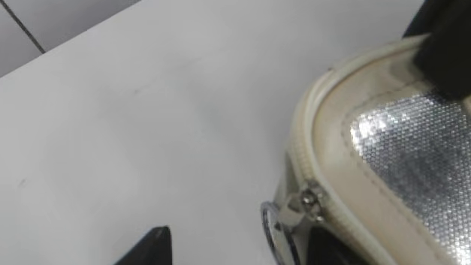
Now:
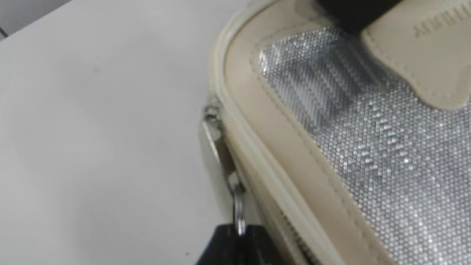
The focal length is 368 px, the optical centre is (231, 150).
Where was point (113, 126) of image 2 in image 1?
[145, 151]
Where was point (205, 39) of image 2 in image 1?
[242, 60]
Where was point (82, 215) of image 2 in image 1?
[111, 248]
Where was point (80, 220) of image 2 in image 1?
[110, 252]
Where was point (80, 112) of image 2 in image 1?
[111, 135]
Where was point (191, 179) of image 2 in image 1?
[227, 213]
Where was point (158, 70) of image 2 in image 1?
[193, 92]
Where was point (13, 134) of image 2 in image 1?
[40, 155]
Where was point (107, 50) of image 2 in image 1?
[140, 69]
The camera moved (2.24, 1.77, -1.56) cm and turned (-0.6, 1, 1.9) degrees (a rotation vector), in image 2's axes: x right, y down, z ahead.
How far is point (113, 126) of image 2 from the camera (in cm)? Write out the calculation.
Same point in image 1: (145, 151)
Lens distortion: small
With the camera's turn undone = (145, 151) rotated by (0.6, -1, -1.9) degrees = (138, 150)
Shift in x = 138 − 113 = 25 px
Pixels from centre = 138 − 231 = -93 px
Depth = (focal length × move right − pixels from centre × move ahead) / shift = (368 × 2.24 − (-93) × (-1.56)) / 25 = (824.32 − 145.08) / 25 = 679.24 / 25 = 27.2 cm
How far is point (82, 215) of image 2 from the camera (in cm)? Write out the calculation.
Same point in image 1: (111, 248)
Lens distortion: small
With the camera's turn undone = (111, 248) rotated by (0.6, -1, -1.9) degrees = (107, 248)
Shift in y = 248 − 215 = 33 px
Pixels from centre = 248 − 150 = 98 px
Depth = (focal length × move down − pixels from centre × move ahead) / shift = (368 × 1.77 − 98 × (-1.56)) / 33 = (651.36 − (-152.88)) / 33 = 804.24 / 33 = 24.4 cm
